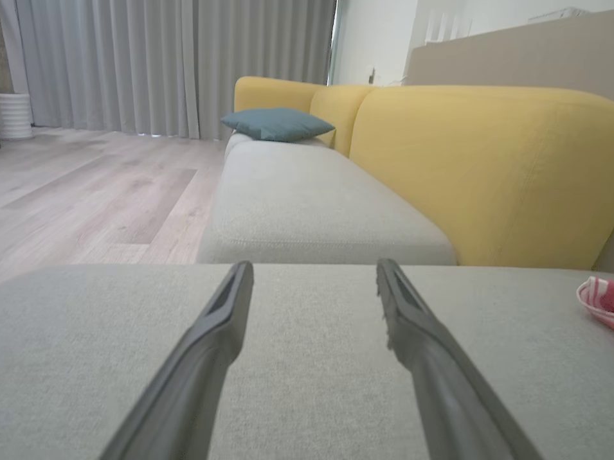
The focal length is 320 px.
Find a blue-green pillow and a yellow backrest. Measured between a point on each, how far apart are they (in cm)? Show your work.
Blue-green pillow: at (276, 123), depth ≈ 162.0 cm
Yellow backrest: at (492, 171), depth ≈ 66.2 cm
Difference in the image plane ≈ 73.3 cm
Depth difference = 162.0 − 66.2 = 95.8 cm
Straight-line distance = √(difference in the image plane² + depth difference²) = √(73.3² + 95.8²) = 120.6 cm
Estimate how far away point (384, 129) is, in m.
1.221
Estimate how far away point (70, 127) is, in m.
3.202
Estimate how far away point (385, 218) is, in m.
0.722
